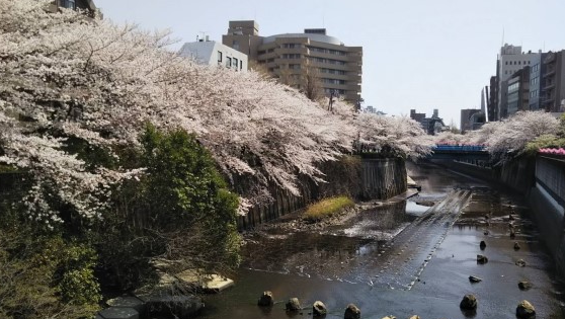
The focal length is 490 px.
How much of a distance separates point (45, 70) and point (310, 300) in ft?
34.7

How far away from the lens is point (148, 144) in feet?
47.3

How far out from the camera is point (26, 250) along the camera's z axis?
1112 cm

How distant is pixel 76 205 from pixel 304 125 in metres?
21.5

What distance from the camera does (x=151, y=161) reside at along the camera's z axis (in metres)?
14.3

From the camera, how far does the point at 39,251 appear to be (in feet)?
37.6

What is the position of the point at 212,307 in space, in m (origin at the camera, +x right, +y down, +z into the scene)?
(-2.17, 4.56, 15.09)

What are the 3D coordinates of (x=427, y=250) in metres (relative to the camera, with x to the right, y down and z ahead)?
(7.36, 4.62, 24.90)

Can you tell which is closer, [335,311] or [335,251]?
[335,311]

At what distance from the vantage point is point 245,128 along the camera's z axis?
82.0 ft

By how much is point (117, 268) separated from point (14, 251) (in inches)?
127

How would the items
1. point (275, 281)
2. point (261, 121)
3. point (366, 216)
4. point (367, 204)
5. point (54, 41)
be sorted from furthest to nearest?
point (367, 204), point (366, 216), point (261, 121), point (275, 281), point (54, 41)

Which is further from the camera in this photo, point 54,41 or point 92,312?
point 54,41

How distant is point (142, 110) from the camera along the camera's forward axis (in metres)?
16.8

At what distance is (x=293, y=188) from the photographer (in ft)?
99.3

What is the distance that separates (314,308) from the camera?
1491 cm

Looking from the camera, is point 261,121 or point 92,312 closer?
point 92,312

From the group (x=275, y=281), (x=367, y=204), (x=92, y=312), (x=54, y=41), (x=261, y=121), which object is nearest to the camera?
(x=92, y=312)

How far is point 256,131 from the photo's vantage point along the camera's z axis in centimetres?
2682

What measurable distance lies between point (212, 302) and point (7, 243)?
22.0ft

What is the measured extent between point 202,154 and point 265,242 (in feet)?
35.7

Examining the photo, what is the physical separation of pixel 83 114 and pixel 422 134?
58.5 metres

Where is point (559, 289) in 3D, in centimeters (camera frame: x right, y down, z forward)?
(1035, 485, 1844)
